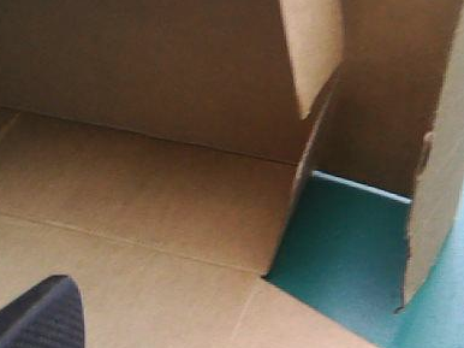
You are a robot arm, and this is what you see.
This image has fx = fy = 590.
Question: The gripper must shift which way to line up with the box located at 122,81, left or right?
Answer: left

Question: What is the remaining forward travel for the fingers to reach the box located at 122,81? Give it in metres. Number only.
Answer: 0.303

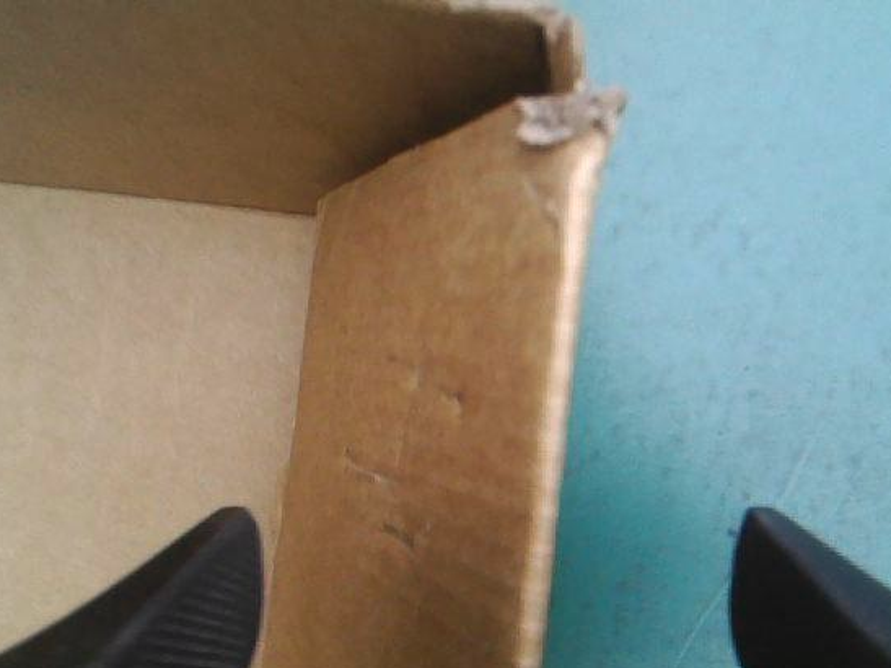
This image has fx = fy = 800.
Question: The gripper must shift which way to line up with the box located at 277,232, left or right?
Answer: left

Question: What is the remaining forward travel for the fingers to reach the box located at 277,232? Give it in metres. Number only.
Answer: 0.107

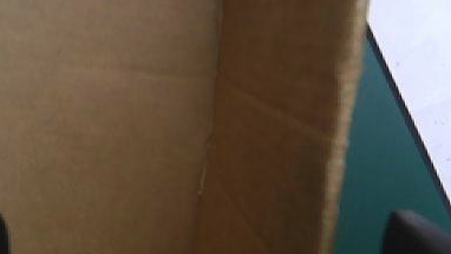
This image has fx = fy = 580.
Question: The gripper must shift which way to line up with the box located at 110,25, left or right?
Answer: left

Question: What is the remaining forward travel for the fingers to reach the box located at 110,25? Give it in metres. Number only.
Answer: 0.089

